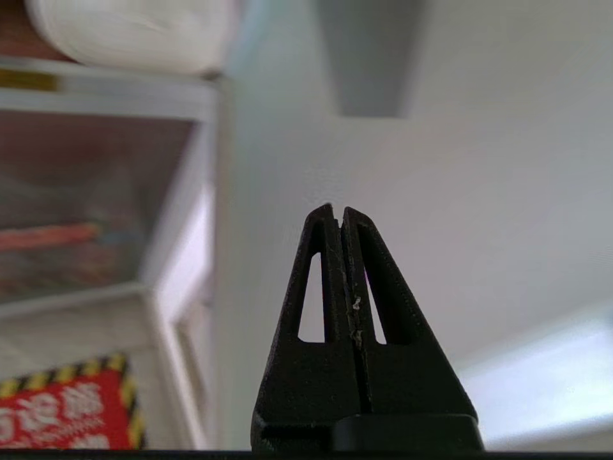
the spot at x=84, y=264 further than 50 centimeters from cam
yes
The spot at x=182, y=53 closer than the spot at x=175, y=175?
yes
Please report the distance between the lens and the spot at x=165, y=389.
131.3 centimeters
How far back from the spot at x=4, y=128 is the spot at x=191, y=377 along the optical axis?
56.7 centimeters
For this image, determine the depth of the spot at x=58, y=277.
103.6 centimeters
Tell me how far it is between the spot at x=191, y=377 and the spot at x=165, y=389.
20.1 centimeters
